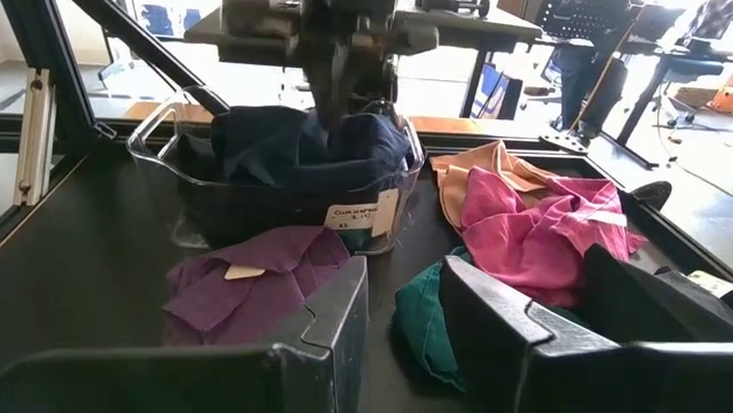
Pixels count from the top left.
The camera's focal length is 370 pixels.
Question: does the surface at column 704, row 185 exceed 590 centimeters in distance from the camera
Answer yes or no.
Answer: No.

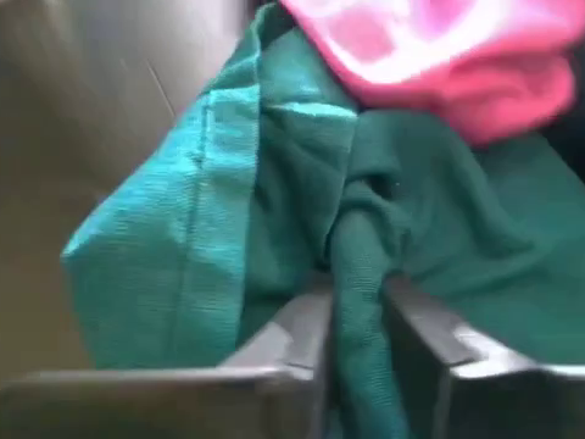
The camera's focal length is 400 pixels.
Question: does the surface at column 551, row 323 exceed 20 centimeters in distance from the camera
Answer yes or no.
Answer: No.

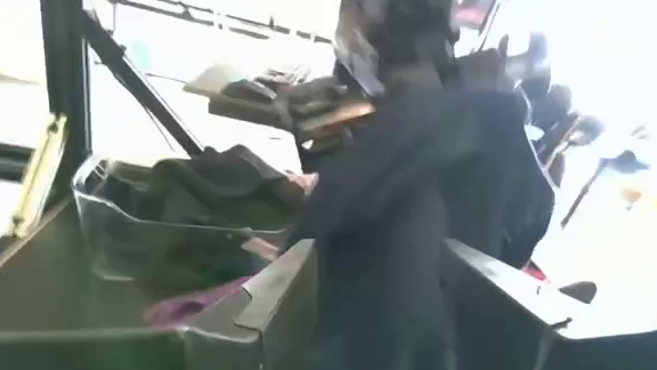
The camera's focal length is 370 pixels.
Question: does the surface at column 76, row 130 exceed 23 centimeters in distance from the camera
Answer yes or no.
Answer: Yes.

